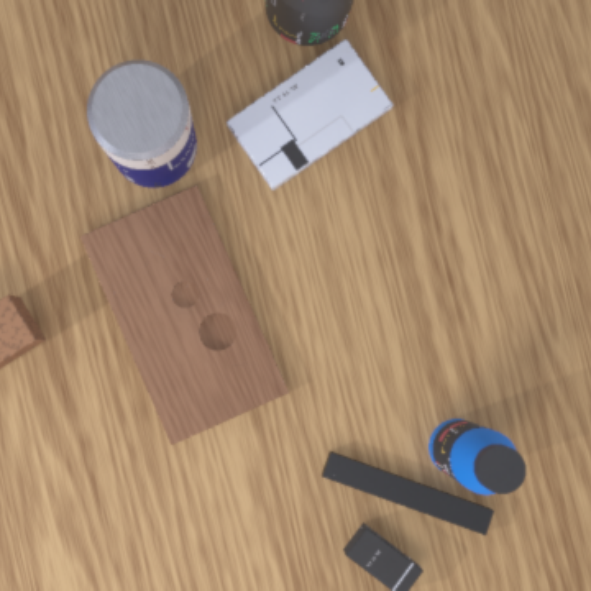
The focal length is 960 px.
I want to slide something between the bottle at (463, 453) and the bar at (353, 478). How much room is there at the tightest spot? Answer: 1.3 centimetres
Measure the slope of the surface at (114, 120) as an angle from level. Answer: 0 degrees
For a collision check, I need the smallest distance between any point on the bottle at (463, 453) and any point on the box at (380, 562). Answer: 6.6 centimetres
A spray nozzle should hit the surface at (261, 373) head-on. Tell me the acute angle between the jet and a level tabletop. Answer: 90 degrees
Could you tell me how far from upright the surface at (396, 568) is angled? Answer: 90 degrees
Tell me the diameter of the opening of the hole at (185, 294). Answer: 2.0 centimetres
